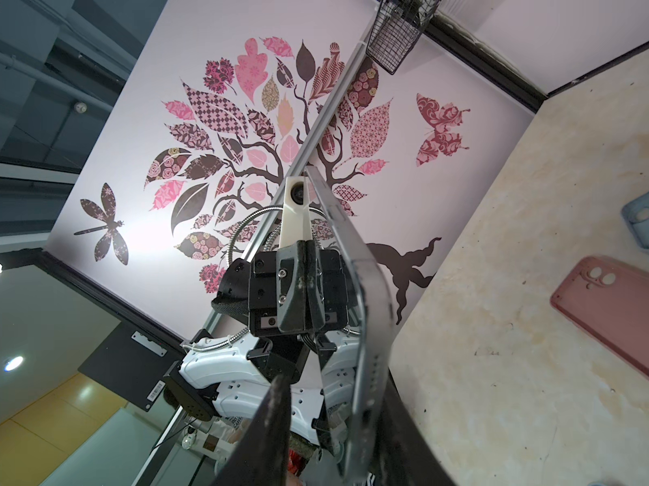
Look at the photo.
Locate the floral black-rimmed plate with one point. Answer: no floral black-rimmed plate visible
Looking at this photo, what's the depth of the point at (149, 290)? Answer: 768 millimeters
